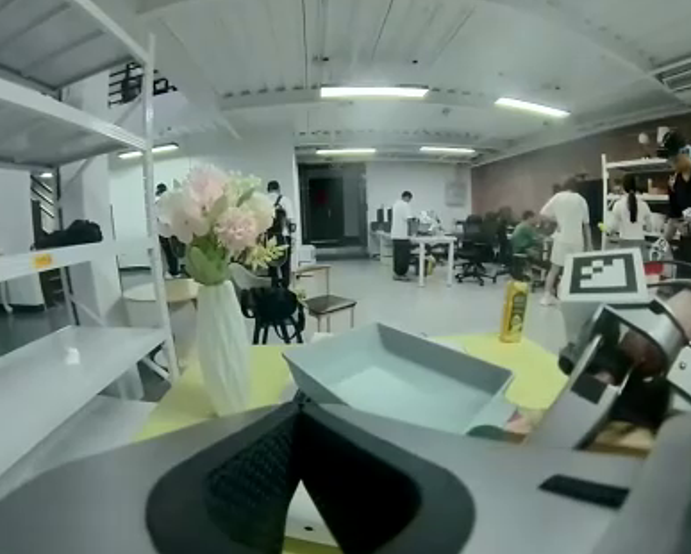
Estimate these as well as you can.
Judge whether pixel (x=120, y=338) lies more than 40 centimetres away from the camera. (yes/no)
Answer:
yes
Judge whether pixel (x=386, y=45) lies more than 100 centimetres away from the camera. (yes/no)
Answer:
yes
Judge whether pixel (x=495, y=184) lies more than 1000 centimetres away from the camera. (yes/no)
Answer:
no
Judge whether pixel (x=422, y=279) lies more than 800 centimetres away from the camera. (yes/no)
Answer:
no
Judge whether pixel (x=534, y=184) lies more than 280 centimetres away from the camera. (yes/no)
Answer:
yes
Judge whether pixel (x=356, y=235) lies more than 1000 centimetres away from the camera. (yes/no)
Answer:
no
